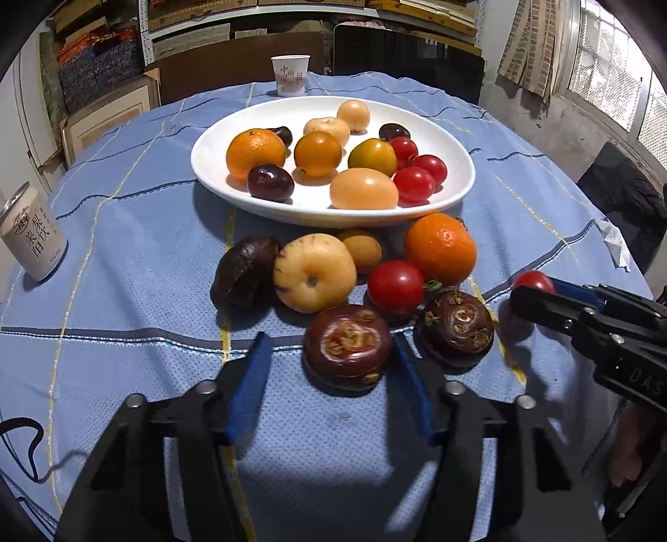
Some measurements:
If the paper cup at [291, 76] and the red tomato at [534, 282] swapped places, which way would the paper cup at [291, 76] have to move across the image, right or left?
right

In normalised coordinates running from -1 at the left edge to +1 at the right edge, is the red tomato at [534, 282]'s horizontal coordinate negative or positive?
positive

Switching sharp focus from the red tomato at [534, 282] to the paper cup at [291, 76], should the focus distance move nearer or farther?
farther

